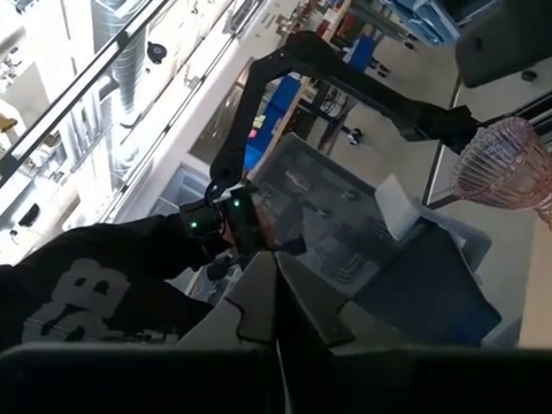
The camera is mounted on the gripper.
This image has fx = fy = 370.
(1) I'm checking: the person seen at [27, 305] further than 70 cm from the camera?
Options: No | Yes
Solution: No
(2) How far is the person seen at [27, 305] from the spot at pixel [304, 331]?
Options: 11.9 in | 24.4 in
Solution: 24.4 in
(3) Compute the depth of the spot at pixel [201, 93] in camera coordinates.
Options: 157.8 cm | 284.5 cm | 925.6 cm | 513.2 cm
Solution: 513.2 cm
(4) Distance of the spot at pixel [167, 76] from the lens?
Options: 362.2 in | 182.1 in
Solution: 182.1 in
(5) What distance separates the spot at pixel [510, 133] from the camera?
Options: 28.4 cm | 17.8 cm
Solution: 28.4 cm
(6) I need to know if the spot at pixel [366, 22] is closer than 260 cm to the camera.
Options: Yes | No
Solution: No
